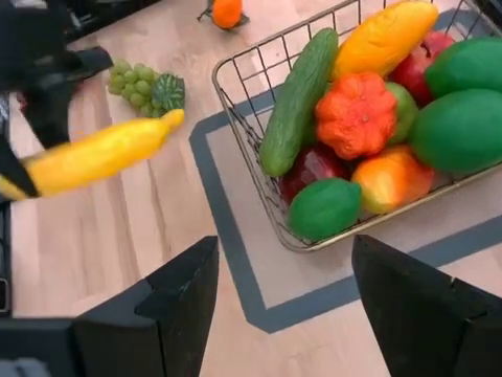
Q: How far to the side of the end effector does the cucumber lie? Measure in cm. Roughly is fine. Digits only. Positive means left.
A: -3
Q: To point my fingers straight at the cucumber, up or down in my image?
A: up
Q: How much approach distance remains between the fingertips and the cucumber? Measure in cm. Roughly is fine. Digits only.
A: 25
